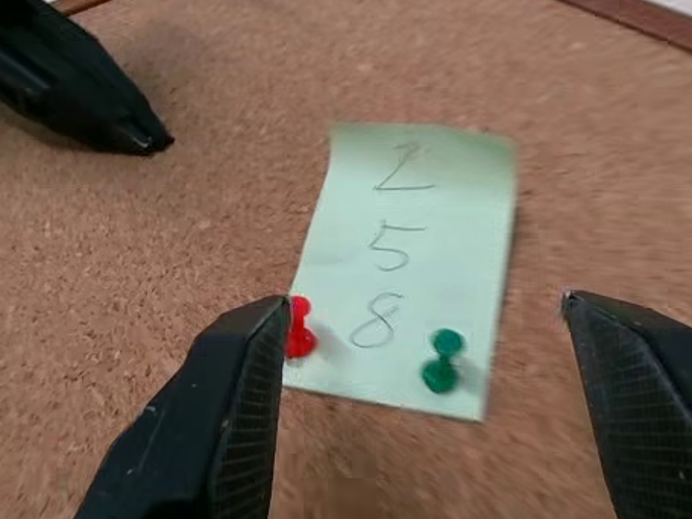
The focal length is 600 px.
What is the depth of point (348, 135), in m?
0.187
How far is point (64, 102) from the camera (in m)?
0.185
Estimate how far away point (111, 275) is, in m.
0.159
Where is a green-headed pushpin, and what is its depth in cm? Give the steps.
Location: (442, 358)
Endpoints: (435, 391), (452, 331)
Apparent size = sqrt((452 - 435)**2 + (391 - 331)**2) = 62 px
Physical size ~ 1.3 cm
Distance from the camera = focal length * physical size / apparent size = 600 * 1.3 / 62 = 12.6 cm
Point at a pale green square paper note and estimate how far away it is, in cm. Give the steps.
Location: (413, 257)
Endpoints: (302, 250), (504, 281)
Apparent size = sqrt((504 - 302)**2 + (281 - 250)**2) = 204 px
Physical size ~ 5.2 cm
Distance from the camera = focal length * physical size / apparent size = 600 * 5.2 / 204 = 15.3 cm
